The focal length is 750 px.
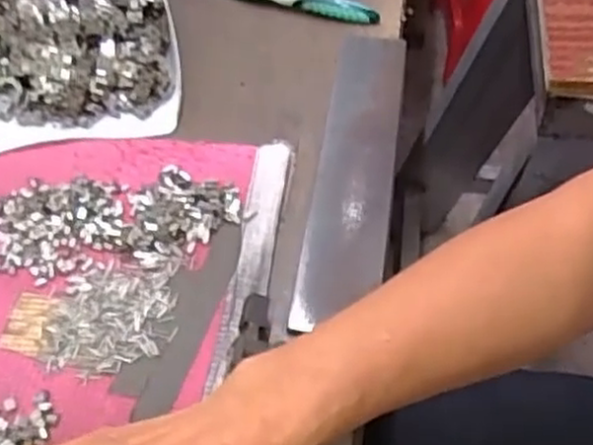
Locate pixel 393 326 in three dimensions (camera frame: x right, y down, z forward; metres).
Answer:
(0.044, 0.046, 0.341)

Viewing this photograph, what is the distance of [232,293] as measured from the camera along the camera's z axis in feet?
1.395

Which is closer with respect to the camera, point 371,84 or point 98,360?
point 98,360

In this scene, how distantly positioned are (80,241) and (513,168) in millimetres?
403

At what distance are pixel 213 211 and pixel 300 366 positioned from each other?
5.87 inches

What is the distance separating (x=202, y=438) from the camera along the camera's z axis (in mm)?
309

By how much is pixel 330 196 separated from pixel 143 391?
159mm

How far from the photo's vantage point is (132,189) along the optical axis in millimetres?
469

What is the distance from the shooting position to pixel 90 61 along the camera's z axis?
0.512 metres

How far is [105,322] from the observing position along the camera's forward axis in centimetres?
41.7

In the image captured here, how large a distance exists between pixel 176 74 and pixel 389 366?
289mm

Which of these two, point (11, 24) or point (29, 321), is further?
point (11, 24)

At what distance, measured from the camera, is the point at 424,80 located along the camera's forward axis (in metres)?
1.506

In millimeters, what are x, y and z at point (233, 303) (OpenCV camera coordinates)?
(-35, 44, 421)

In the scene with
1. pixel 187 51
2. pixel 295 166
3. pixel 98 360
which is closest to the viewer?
pixel 98 360

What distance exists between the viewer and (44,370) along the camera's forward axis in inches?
15.87

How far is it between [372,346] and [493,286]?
6.4 cm

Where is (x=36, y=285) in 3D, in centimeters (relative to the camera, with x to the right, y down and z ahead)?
(-14.8, 3.5, 43.4)

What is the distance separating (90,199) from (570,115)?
38.5cm

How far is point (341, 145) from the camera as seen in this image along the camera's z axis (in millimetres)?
486

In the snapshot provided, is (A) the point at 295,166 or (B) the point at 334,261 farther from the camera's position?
(A) the point at 295,166

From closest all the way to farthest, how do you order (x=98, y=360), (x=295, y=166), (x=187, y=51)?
(x=98, y=360), (x=295, y=166), (x=187, y=51)

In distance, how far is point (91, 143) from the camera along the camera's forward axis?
499mm
